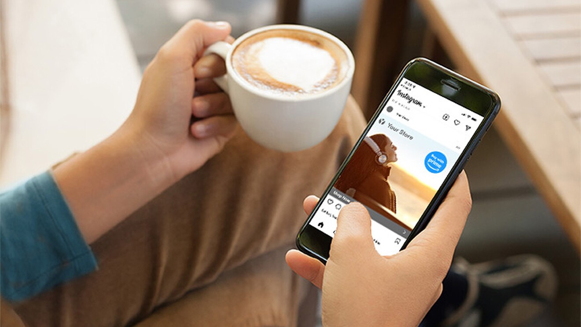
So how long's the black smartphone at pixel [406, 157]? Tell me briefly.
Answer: Probably 14.1 cm.
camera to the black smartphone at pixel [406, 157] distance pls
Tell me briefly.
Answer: 56.1 cm.
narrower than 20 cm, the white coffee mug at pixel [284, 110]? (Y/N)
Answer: Y
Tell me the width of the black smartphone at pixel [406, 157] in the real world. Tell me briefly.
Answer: About 6.2 cm, judging by the image.
